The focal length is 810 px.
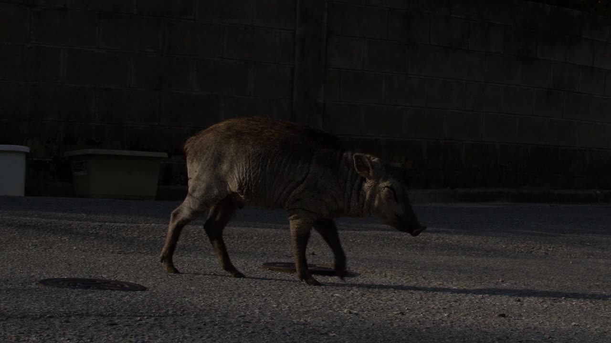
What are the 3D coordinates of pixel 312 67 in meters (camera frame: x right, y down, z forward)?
(0.10, -1.45, 11.29)

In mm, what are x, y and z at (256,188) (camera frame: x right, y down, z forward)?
(-341, 117, 5594)

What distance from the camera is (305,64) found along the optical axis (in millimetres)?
11250

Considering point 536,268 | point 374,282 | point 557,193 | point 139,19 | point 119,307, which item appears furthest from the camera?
point 557,193

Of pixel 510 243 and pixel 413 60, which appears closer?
pixel 510 243

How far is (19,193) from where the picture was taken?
9648 millimetres

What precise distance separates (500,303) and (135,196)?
5.89m

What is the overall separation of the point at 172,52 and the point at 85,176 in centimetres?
202

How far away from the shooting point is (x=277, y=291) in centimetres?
521

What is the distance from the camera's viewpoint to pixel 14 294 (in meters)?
4.62

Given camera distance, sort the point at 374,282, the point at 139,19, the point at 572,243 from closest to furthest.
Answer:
the point at 374,282 < the point at 572,243 < the point at 139,19

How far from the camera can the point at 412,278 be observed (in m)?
6.12

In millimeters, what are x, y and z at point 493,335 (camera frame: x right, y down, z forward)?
(974, 850, 4199)

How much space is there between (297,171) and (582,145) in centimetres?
947

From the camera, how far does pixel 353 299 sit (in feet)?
16.5

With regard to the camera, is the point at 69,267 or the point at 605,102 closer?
the point at 69,267

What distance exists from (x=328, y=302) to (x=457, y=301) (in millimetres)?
872

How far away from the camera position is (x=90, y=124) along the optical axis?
10.4 metres

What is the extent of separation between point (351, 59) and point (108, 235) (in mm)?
5360

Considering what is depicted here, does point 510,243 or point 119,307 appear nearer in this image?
point 119,307

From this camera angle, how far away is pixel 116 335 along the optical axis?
3.78 metres

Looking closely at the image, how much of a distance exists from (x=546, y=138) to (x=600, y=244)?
506cm

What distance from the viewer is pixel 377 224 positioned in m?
8.95
